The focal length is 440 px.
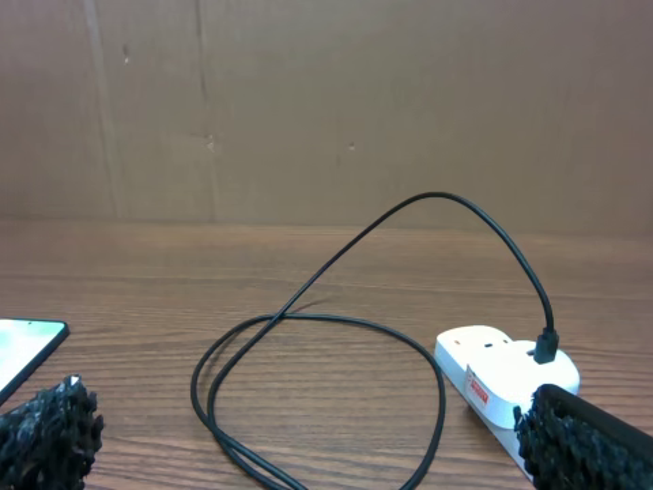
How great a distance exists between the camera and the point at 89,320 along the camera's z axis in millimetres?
424

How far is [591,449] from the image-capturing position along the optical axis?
0.076 meters

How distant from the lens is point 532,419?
0.314ft

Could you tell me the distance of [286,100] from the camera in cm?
57.2

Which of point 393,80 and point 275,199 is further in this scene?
point 275,199

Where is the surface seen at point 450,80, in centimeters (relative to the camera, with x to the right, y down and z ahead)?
(15.6, -20.6, 55.6)

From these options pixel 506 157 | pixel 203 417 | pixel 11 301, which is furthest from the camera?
pixel 506 157

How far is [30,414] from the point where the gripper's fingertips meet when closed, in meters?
0.053

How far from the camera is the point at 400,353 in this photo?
393 millimetres

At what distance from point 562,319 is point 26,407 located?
1.543ft

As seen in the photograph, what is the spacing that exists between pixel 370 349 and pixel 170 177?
1.282 feet

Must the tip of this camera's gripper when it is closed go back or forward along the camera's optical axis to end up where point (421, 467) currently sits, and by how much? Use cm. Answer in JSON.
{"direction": "forward", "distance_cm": 19.2}

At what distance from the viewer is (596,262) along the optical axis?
55.8cm

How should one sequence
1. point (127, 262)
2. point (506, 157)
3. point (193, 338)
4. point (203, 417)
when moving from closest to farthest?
point (203, 417)
point (193, 338)
point (127, 262)
point (506, 157)

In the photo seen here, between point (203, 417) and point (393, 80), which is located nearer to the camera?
point (203, 417)

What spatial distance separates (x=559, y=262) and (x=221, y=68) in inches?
19.40

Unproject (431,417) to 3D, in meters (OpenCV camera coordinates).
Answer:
(0.078, 0.128, 0.329)

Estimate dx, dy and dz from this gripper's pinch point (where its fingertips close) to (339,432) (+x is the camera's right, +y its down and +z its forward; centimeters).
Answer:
(1.1, 9.9, 22.0)

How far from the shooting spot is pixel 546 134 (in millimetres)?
579

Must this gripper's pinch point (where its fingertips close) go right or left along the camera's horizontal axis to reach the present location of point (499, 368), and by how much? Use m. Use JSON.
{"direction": "right", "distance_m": 0.119}

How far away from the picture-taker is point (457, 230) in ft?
2.087

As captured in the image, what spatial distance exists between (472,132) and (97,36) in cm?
49.7

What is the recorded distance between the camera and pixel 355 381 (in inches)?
14.17

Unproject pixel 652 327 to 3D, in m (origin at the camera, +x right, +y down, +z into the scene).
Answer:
(0.319, 0.081, 0.436)

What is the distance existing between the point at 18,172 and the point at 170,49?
0.295 meters

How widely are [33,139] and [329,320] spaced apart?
0.498 metres
